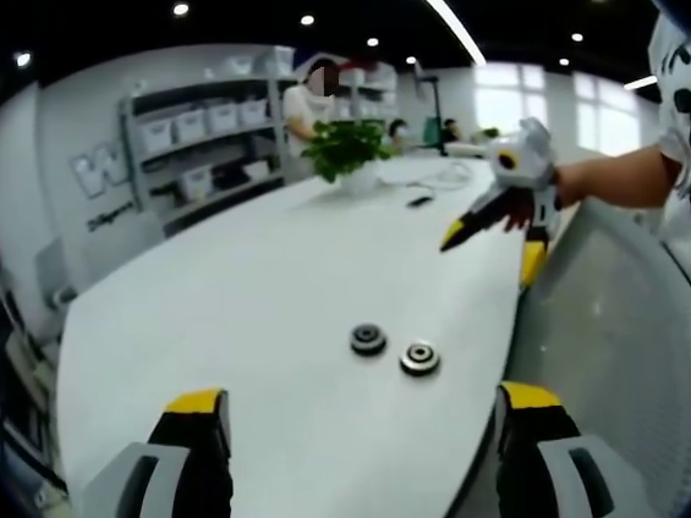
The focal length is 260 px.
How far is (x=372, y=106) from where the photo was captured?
11.773 feet

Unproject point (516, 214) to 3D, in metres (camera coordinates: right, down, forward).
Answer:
(0.226, -0.062, 0.288)

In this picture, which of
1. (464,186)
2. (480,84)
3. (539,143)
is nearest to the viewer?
(539,143)

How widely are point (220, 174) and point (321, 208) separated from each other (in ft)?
6.153

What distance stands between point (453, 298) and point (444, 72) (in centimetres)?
531.5

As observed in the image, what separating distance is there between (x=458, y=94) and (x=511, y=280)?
5.022 metres

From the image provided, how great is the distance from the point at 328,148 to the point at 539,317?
811mm

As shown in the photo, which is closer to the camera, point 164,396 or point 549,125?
point 164,396

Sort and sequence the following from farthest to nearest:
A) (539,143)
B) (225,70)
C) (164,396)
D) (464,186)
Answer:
(225,70) → (464,186) → (164,396) → (539,143)

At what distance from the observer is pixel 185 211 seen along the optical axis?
6.194 feet

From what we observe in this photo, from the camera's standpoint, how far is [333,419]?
0.219m

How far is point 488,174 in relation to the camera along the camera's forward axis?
3.898 feet

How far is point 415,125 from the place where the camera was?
428.0cm

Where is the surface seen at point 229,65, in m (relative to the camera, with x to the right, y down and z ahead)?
(-1.102, -1.817, 1.745)

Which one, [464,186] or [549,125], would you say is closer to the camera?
[464,186]

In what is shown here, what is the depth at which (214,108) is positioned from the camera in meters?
1.759

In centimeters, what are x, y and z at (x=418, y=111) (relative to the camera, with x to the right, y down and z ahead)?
(131.7, -274.6, 412.4)

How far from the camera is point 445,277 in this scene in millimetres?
408

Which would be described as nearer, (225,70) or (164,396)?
(164,396)

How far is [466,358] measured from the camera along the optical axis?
25.9cm

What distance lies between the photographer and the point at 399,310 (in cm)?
35.4

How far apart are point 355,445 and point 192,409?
17.6 centimetres

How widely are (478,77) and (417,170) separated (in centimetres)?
410.7
